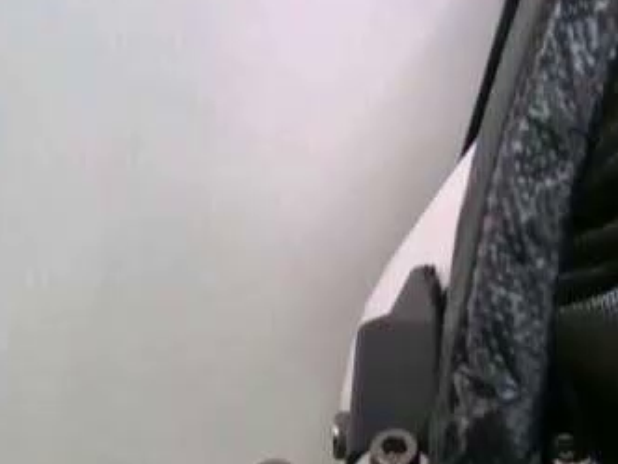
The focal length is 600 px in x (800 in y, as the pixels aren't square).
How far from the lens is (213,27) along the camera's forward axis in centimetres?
34.2

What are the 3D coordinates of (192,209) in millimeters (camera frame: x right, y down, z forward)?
(-68, -9, 373)

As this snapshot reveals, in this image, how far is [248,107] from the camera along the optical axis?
14.00 inches

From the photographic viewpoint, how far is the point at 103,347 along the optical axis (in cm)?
39.9

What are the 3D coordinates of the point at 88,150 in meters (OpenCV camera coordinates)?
(-0.121, -0.033, 0.360)

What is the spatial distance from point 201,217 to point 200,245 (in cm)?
1.4

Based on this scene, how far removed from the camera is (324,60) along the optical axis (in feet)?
1.145

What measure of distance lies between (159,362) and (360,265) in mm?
139

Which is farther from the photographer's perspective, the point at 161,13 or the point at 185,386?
the point at 185,386

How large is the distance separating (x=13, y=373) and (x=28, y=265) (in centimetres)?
6.0

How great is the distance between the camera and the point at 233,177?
36.8 centimetres

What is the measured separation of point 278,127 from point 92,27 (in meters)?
0.103

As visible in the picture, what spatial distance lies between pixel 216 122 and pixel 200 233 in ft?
0.175

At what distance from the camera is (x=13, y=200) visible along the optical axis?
14.47 inches

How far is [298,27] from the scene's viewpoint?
1.125ft

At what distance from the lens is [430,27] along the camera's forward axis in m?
0.345

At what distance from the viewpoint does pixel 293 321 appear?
1.309ft

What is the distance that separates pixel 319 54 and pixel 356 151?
0.156 ft

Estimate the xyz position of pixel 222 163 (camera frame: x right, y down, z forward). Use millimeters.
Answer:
(-49, -29, 365)
